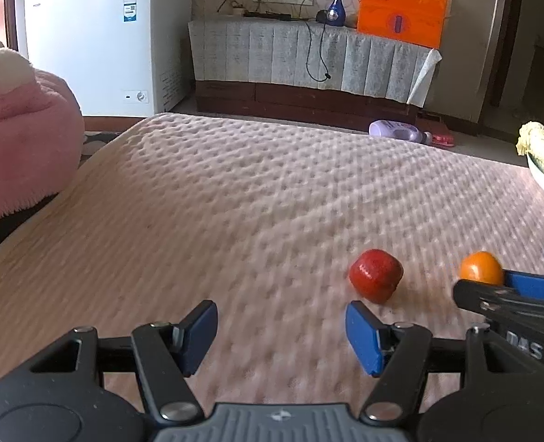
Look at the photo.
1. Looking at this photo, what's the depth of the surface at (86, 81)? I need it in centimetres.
150.7 centimeters
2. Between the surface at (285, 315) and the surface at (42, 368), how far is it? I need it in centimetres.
16.0 centimeters
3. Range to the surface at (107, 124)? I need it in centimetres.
47.7 centimeters
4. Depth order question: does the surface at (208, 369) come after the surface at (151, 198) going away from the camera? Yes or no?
No
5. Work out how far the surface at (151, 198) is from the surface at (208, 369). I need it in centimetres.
18.2 centimeters
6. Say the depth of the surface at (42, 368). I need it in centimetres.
7.0 centimeters
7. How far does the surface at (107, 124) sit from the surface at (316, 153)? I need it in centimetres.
32.2 centimeters
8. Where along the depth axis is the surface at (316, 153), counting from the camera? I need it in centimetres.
39.9 centimeters
